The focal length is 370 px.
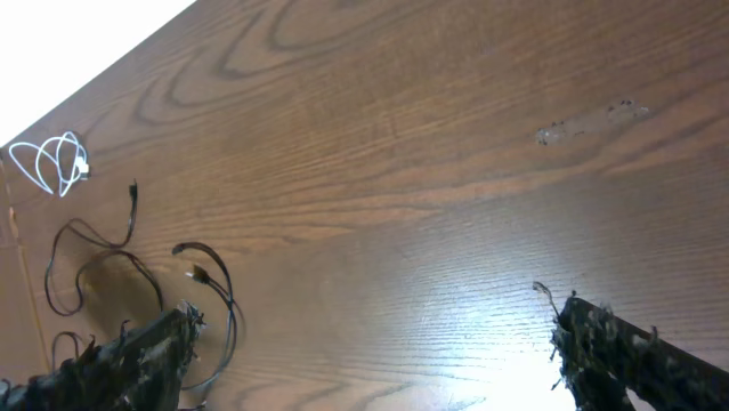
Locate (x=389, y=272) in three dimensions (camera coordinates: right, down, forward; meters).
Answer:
(0.027, 0.073, 0.404)

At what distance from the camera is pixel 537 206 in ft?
1.082

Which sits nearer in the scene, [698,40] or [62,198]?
[698,40]

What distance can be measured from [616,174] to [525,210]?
0.075m

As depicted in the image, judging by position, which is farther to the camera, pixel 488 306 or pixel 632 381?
pixel 488 306

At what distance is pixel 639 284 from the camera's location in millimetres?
302

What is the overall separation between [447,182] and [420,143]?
0.048 metres

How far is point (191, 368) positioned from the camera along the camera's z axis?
584mm

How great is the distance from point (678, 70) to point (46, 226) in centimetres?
102.2

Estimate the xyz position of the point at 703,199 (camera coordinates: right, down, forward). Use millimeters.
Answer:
(255, -5, 278)

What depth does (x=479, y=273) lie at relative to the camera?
1.182 feet

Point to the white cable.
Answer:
(51, 166)

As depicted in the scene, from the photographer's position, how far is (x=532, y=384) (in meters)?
0.349

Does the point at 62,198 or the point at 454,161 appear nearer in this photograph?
the point at 454,161

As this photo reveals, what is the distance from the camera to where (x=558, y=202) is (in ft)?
1.057

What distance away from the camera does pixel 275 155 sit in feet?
1.502

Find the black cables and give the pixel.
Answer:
(151, 277)

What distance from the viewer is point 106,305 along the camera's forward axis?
2.230ft

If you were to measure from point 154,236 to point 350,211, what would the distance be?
14.45 inches
